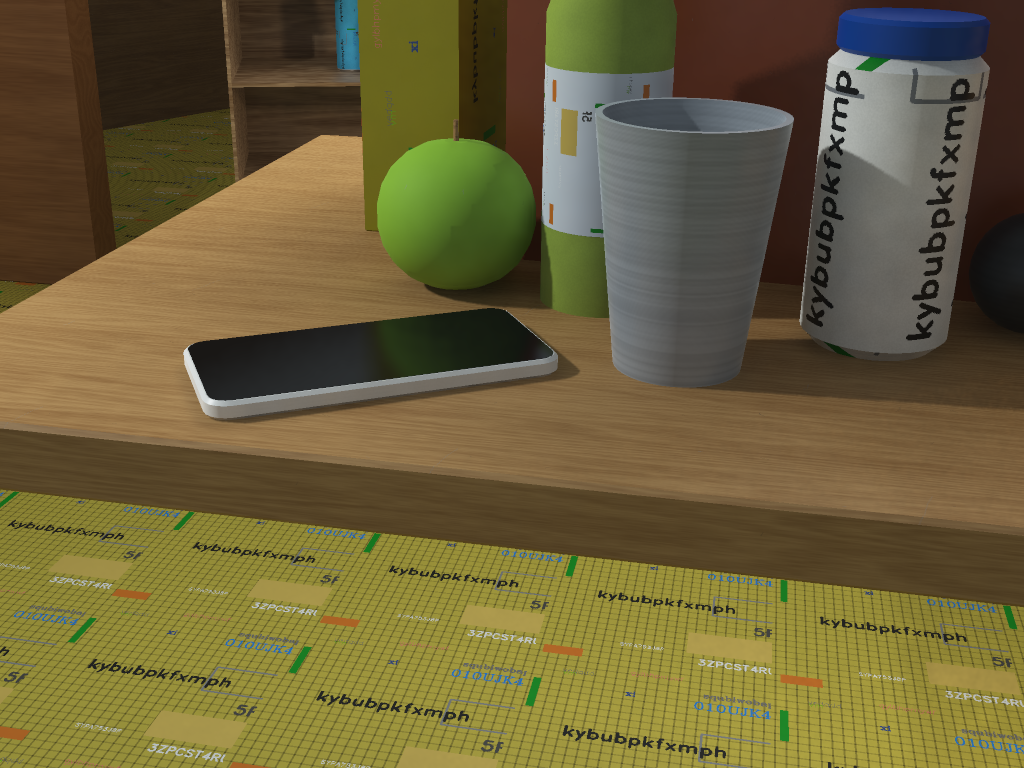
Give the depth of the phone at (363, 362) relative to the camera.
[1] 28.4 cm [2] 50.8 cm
2

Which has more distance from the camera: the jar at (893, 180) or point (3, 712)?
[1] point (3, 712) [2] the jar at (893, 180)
1

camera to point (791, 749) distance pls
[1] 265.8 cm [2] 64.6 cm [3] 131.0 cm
3

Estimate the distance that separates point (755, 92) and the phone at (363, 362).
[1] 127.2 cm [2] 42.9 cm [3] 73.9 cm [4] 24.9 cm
4

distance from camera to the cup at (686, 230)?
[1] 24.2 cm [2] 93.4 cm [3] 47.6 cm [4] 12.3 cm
3

